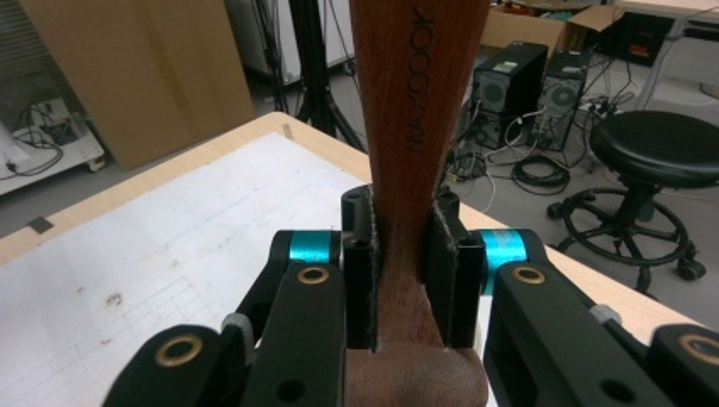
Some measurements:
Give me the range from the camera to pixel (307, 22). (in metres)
1.292 m
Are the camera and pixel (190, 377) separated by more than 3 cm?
yes
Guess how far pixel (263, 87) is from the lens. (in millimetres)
2338 mm
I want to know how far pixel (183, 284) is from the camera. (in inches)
16.8 in
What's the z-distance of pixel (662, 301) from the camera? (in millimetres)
1063 mm
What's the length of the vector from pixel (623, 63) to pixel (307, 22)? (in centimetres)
207.3 cm
